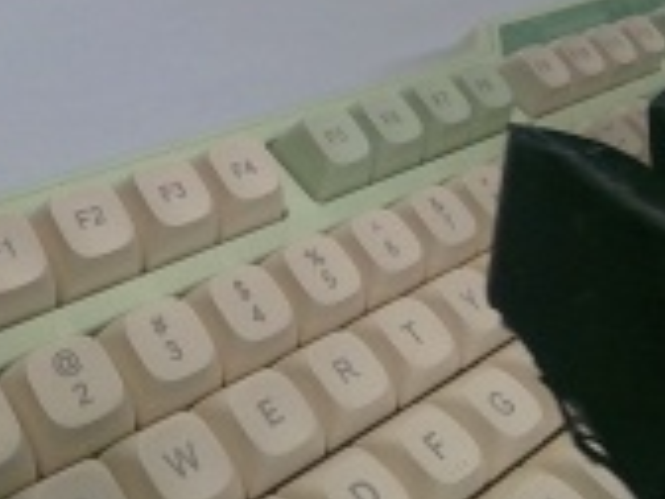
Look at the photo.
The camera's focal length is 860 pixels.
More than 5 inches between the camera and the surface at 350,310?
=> Yes
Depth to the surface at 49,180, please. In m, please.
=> 0.209 meters
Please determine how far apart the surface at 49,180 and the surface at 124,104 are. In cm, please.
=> 4.1 centimeters
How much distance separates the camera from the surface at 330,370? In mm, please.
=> 159 millimeters
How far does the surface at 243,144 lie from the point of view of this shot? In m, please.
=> 0.183 meters
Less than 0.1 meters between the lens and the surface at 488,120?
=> No
